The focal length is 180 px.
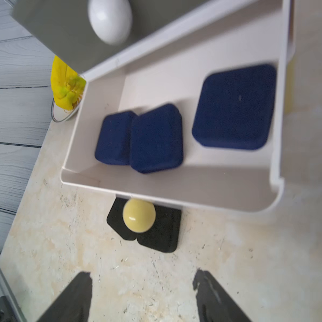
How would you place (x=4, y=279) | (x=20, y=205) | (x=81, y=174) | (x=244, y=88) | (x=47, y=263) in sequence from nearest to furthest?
(x=244, y=88) → (x=81, y=174) → (x=47, y=263) → (x=4, y=279) → (x=20, y=205)

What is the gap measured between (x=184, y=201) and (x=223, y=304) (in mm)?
59

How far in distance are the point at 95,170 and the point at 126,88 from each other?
11.1 cm

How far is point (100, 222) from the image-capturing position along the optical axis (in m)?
0.317

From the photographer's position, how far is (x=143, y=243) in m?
0.238

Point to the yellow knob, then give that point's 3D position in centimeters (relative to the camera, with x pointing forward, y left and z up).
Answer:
(138, 215), at (15.1, 2.0, -4.4)

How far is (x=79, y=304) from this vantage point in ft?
0.230

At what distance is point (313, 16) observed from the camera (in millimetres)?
238

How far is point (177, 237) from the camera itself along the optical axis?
230mm

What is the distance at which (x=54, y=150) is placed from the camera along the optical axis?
50.4 centimetres

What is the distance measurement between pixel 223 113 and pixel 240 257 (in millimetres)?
141

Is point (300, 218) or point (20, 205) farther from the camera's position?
point (20, 205)

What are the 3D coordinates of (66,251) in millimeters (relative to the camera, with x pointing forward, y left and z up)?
(341, 193, -171)

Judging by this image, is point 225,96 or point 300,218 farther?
point 300,218

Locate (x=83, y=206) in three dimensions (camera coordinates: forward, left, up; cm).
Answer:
(35.6, 16.2, -8.9)

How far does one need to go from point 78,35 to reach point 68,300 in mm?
188

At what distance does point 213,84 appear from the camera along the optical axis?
156 millimetres

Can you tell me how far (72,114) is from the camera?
496 millimetres
